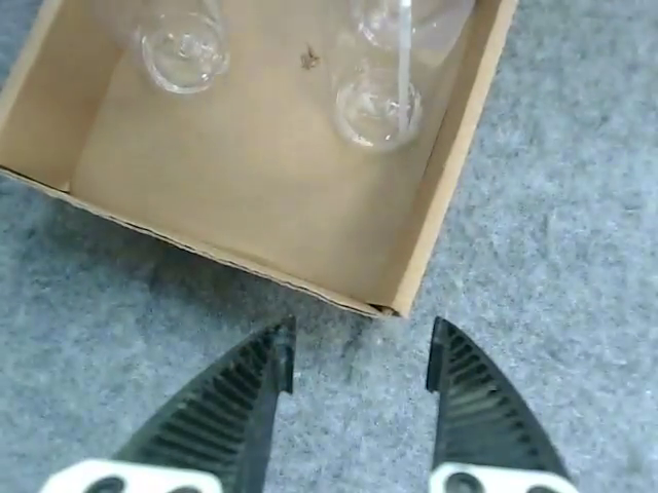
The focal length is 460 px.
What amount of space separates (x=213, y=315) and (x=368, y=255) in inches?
2.64

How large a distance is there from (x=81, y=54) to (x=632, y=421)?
0.25 meters

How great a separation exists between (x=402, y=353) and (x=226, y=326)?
0.07 m

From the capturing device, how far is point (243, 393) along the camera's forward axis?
0.319 feet

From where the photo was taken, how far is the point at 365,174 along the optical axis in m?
0.19

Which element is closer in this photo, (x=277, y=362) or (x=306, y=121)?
(x=277, y=362)

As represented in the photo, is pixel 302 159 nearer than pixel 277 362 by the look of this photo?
No

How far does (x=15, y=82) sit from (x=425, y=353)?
17.5 cm

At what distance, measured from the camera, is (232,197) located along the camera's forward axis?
0.19 meters

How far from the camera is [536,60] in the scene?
20.0cm

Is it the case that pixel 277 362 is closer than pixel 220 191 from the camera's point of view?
Yes

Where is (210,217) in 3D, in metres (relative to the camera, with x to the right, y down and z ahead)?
(-0.053, -0.012, 0.190)

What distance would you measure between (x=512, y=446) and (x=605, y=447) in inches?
5.06

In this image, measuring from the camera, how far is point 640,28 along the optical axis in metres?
0.20

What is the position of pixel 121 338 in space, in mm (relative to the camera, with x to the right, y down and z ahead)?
(-86, 36, 185)

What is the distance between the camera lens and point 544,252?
0.620 feet

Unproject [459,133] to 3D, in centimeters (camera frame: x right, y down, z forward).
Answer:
(4.0, -3.8, 15.5)

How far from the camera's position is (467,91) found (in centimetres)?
16.6

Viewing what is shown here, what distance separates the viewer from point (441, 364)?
10.9 centimetres

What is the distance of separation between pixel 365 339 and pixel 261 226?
62 mm

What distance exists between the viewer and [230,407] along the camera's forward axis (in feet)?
0.31
